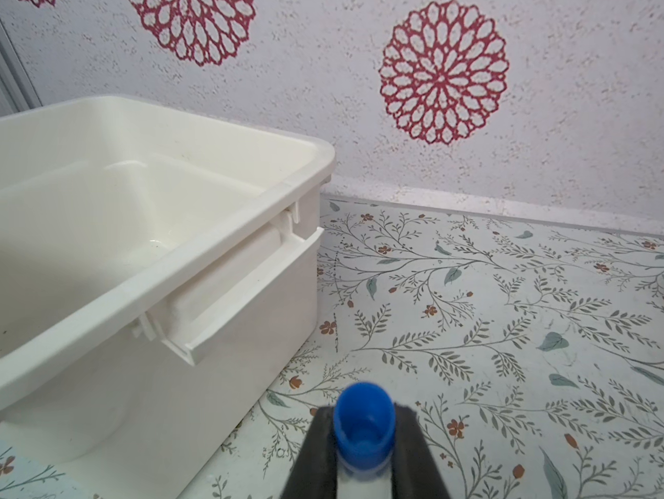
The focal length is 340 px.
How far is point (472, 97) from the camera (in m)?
0.47
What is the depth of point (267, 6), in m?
0.47
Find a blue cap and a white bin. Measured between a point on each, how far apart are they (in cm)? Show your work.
Blue cap: pixel (363, 407), depth ≈ 8.2 cm
White bin: pixel (101, 235), depth ≈ 39.9 cm
Offset across the image ≈ 30.9 cm
Depth offset = 39.9 - 8.2 = 31.7 cm
Straight-line distance = sqrt(offset across the image^2 + depth offset^2) = sqrt(30.9^2 + 31.7^2) = 44.3 cm
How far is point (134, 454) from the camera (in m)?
0.18
